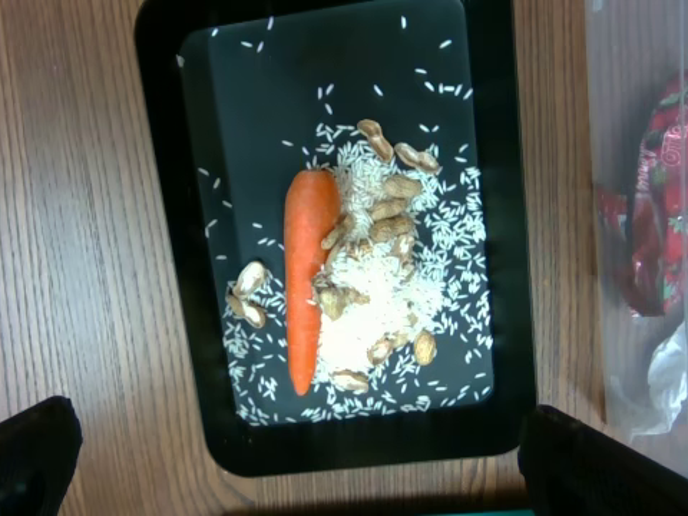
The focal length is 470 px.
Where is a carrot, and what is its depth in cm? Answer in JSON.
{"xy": [314, 198], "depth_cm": 25.4}
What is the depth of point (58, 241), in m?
0.295
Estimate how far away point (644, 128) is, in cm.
25.3
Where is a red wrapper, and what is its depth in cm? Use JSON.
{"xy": [654, 237], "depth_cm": 23.5}
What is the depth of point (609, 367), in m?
0.289
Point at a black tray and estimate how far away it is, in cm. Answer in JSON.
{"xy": [469, 430], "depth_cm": 29.0}
